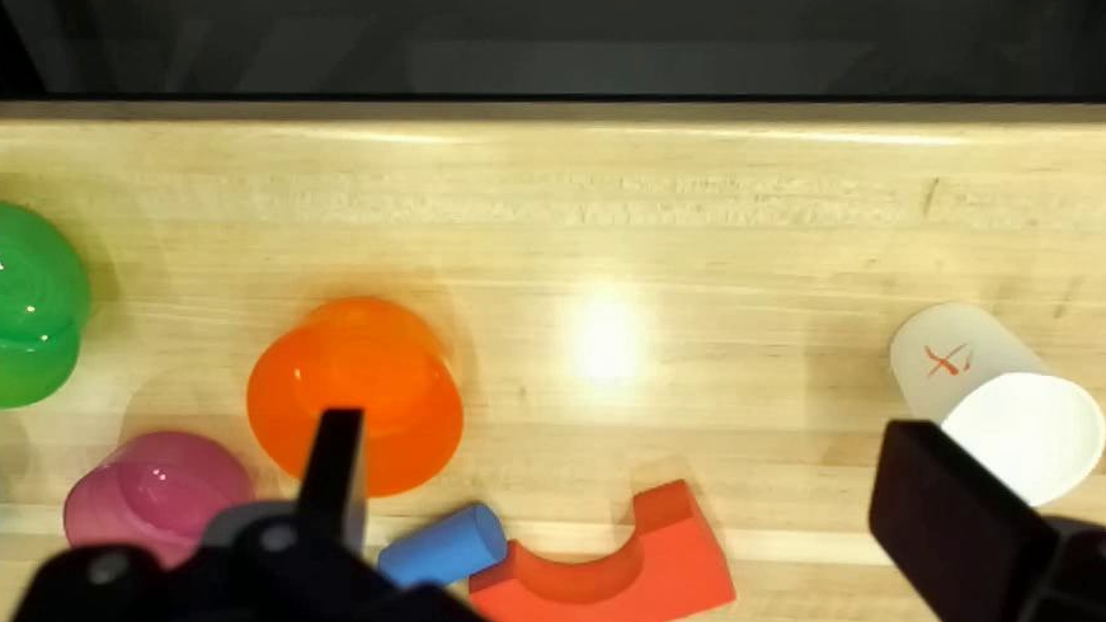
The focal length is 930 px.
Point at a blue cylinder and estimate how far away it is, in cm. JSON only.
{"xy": [437, 556], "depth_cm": 57.0}
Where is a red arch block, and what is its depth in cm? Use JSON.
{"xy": [561, 607], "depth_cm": 58.2}
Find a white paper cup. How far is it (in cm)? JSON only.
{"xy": [1025, 419], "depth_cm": 42.6}
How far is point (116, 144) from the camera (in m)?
0.480
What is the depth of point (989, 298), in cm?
49.4
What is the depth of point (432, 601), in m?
0.094
